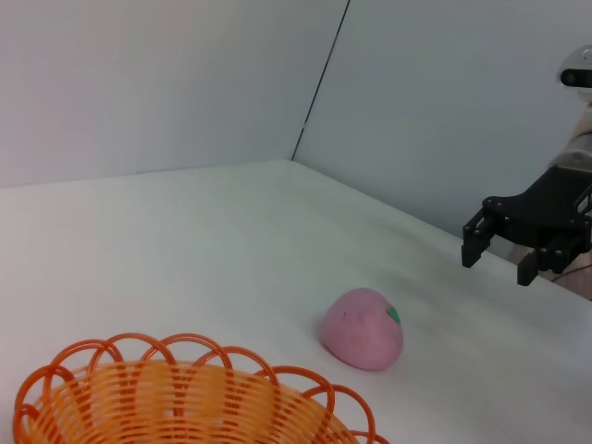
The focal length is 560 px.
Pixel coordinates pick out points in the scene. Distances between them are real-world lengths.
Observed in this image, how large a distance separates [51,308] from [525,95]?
65.7 cm

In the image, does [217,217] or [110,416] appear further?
[217,217]

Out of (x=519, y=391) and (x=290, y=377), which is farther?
(x=519, y=391)

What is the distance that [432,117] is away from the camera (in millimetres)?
830

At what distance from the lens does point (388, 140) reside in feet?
2.855

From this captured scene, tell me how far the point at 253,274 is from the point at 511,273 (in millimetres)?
420

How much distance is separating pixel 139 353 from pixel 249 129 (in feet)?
1.606

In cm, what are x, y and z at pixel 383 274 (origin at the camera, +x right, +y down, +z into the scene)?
(10.0, 5.3, 60.3)

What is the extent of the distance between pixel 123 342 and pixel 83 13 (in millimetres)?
290

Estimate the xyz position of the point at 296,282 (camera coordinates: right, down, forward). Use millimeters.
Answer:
(6, 53, 512)

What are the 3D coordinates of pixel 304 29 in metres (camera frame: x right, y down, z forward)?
(0.021, -0.272, 0.786)

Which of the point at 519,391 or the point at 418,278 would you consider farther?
the point at 418,278

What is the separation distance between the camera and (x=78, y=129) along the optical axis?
1.746 feet

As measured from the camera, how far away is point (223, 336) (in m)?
0.395

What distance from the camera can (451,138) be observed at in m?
0.822

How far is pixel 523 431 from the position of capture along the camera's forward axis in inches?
16.12

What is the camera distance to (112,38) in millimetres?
516

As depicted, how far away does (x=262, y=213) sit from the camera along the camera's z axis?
652 millimetres

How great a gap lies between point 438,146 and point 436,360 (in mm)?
444

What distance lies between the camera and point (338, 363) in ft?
1.345

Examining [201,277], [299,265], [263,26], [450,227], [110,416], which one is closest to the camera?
[110,416]

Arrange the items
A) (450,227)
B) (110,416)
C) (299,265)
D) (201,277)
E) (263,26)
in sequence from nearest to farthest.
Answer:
(110,416) → (201,277) → (299,265) → (263,26) → (450,227)

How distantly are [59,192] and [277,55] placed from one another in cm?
36.7
